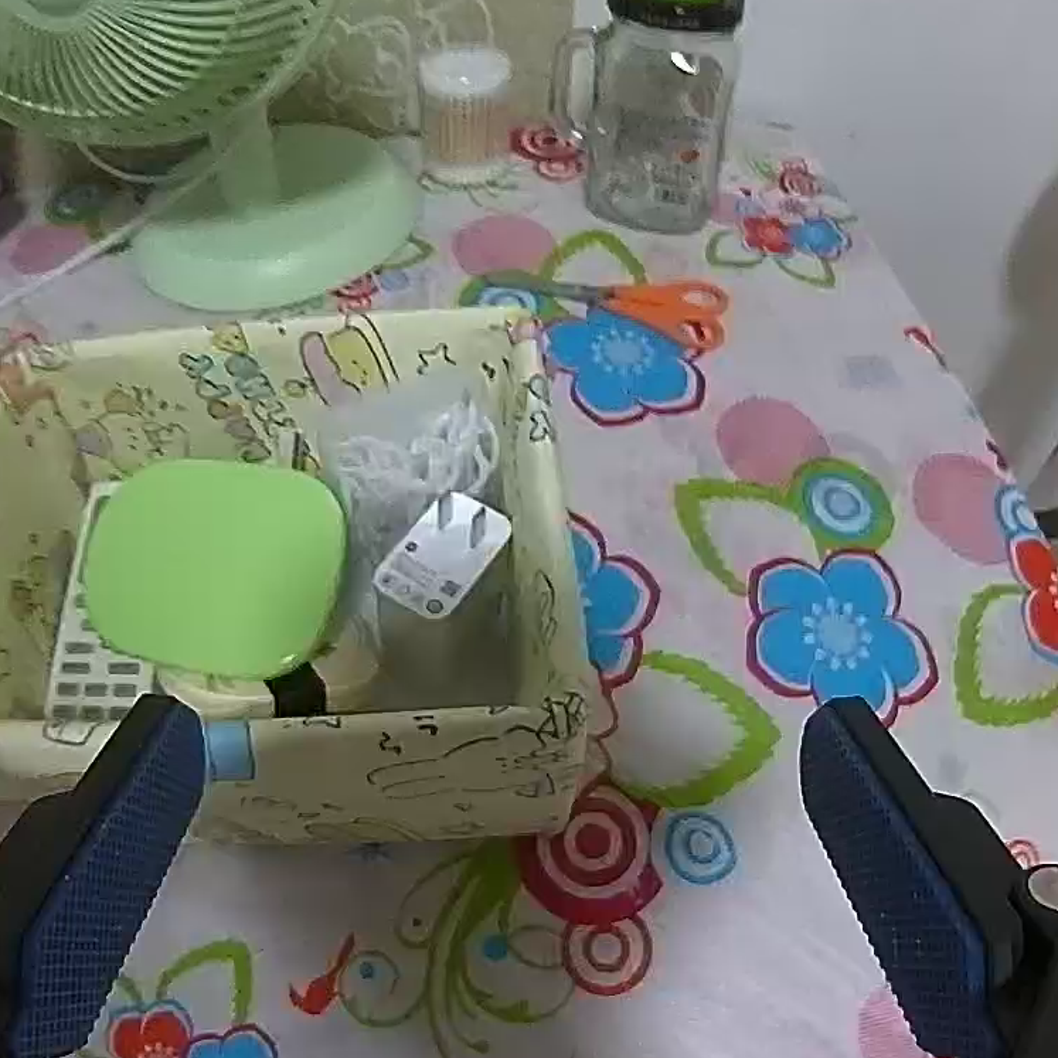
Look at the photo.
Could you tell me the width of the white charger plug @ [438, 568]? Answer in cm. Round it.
3 centimeters wide.

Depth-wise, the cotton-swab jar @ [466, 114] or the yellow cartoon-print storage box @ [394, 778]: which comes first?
I'd say the yellow cartoon-print storage box.

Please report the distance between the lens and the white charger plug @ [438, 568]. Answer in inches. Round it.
Depth: 11 inches.

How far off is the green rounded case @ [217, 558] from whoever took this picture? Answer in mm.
Estimated at 275 millimeters.

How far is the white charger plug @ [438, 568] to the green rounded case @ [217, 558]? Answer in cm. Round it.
About 7 centimeters apart.

